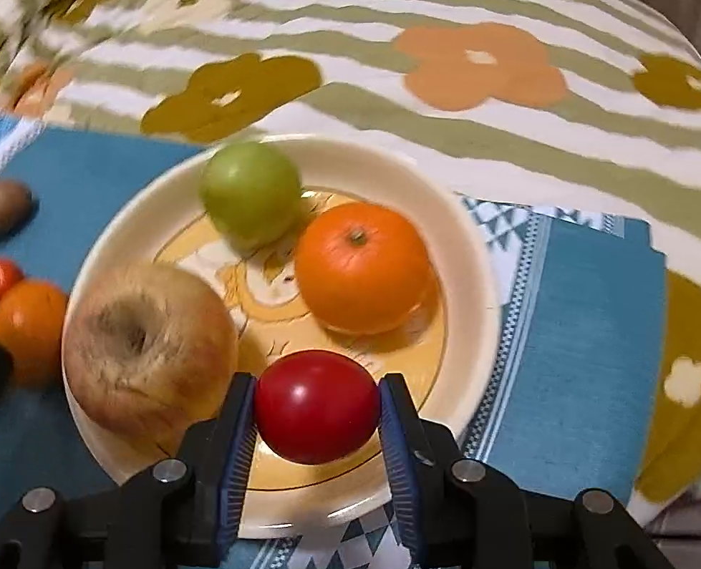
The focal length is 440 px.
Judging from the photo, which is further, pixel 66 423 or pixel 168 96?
pixel 168 96

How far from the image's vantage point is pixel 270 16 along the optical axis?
2.556ft

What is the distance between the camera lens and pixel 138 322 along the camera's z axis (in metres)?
0.141

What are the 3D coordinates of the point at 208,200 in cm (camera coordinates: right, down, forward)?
(-6.9, -4.1, 20.3)

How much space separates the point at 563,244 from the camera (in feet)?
0.696

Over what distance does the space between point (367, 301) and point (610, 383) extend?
118 mm

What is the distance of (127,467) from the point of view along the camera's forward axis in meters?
0.147

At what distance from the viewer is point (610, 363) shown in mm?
176

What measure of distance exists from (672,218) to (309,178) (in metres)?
0.447

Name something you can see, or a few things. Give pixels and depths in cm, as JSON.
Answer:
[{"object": "kiwi", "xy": [1, 209], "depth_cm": 25.1}, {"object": "cream plate", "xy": [465, 247], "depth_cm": 18.8}, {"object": "large pale apple", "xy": [151, 343], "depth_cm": 13.8}, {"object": "green apple", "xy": [251, 193], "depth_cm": 19.4}, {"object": "small red fruit", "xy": [316, 406], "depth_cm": 10.7}, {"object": "loose orange", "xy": [29, 323], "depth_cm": 16.8}]

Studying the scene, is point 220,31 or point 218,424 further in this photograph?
point 220,31

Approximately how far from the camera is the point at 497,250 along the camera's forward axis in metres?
0.218

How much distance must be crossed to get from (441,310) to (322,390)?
102 mm

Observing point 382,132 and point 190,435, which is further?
point 382,132

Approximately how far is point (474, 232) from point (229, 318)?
4.29 inches

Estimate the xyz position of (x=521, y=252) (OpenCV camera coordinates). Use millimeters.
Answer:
(88, -16, 214)

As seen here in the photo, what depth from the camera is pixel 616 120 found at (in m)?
0.519

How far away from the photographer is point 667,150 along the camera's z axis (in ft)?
1.535
